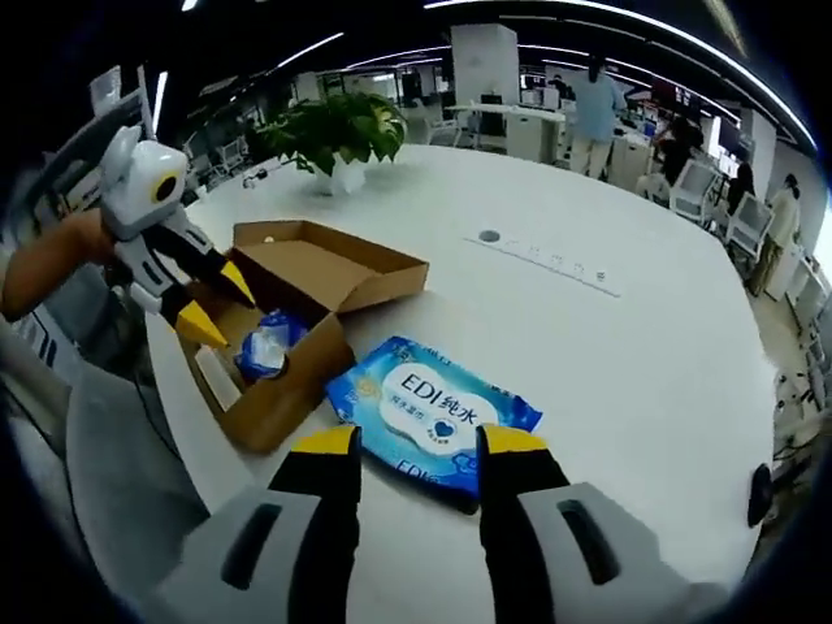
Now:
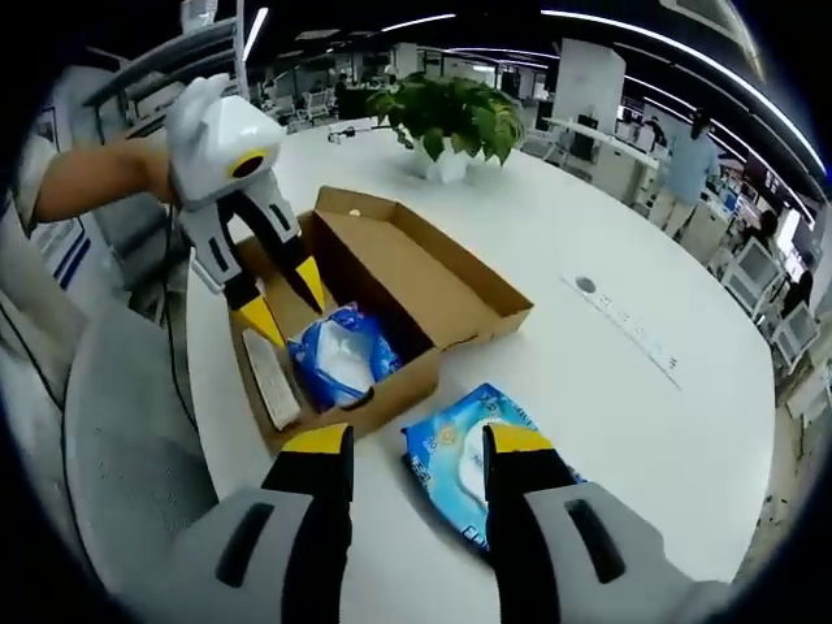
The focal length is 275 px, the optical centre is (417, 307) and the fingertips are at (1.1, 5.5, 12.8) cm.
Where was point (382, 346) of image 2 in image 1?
[301, 332]
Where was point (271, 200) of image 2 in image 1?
[186, 227]
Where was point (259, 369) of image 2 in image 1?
[212, 381]
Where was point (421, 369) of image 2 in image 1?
[325, 333]
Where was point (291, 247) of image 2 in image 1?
[212, 258]
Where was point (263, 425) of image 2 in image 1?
[217, 415]
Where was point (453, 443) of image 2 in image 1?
[373, 393]
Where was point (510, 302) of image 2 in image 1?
[396, 263]
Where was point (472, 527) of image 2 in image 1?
[406, 461]
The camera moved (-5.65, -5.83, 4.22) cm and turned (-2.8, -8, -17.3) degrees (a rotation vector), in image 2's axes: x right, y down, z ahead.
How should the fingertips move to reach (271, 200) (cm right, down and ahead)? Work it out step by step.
Same point in image 1: (186, 227)
Lens distortion: too large to triangulate
Depth ≈ 18.8 cm
Right of the camera ≈ -11.9 cm
Down from the camera ≈ -8.7 cm
Offset = (right, down, depth) - fingertips = (-11.9, -8.7, 18.8) - (1.1, 5.5, 12.8) = (-13.0, -14.2, 6.0) cm
Between the fingers? no
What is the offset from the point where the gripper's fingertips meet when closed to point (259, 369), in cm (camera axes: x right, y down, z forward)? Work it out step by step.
Same point in image 1: (212, 381)
Lens distortion: too large to triangulate
Depth ≈ 22.2 cm
Right of the camera ≈ -14.8 cm
Down from the camera ≈ 5.8 cm
Offset = (right, down, depth) - fingertips = (-14.8, 5.8, 22.2) - (1.1, 5.5, 12.8) = (-15.9, 0.3, 9.4) cm
Between the fingers? no
